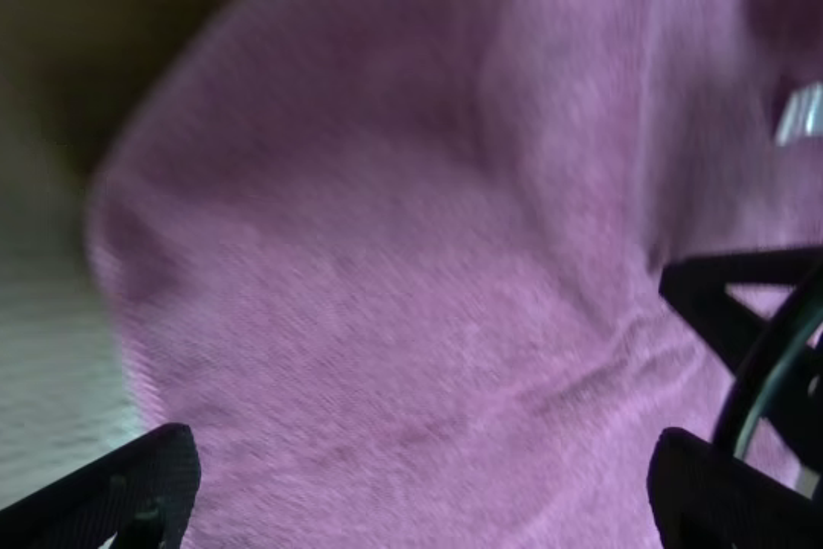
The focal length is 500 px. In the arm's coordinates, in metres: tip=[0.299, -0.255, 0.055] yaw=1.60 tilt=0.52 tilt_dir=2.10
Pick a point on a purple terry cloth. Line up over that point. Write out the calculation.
Purple terry cloth: pixel (416, 176)
Going straight down, the gripper lands at: (320, 343)
Gap right in the image ≈ 0.031 m
Gap up in the image ≈ 0.050 m
Image right, in the arm's axes = (cos(yaw), sin(yaw)) = (cos(1.60), sin(1.60)) = (-0.029, 1.000)
Image up, in the arm's axes = (-sin(yaw), cos(yaw)) = (-1.000, -0.029)
Move = gap right * image right + gap up * image up = 0.031 * (-0.029, 1.000) + 0.050 * (-1.000, -0.029) = (-0.051, 0.030) m
Target = tip + move = (0.299, -0.255) + (-0.051, 0.030) = (0.248, -0.225) m
Distance to move = sqrt((-0.051)^2 + 0.030^2) = 0.059 m
Lined up before moving (within 0.02 m)? 0.059 >= 0.02, so no
